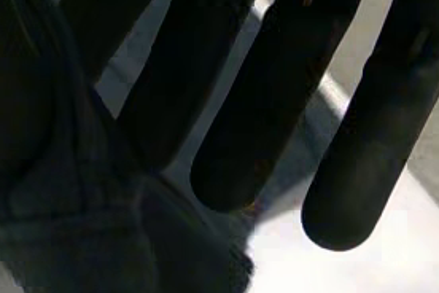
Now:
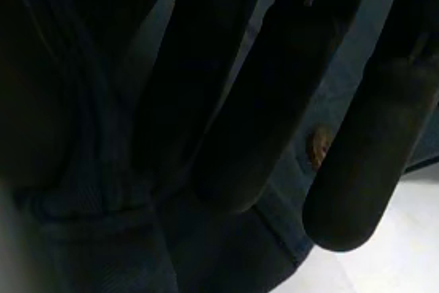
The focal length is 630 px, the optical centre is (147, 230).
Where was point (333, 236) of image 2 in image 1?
on the gripper
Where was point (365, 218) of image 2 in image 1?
on the gripper
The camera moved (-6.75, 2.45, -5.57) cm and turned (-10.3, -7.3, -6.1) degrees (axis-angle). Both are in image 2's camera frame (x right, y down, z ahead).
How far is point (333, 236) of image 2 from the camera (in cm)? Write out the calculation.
Same point in image 1: it moves with the camera, so can't triangulate
Depth ≈ 12.4 cm
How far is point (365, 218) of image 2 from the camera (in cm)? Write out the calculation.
Same point in image 1: it moves with the camera, so can't triangulate
Depth ≈ 12.2 cm
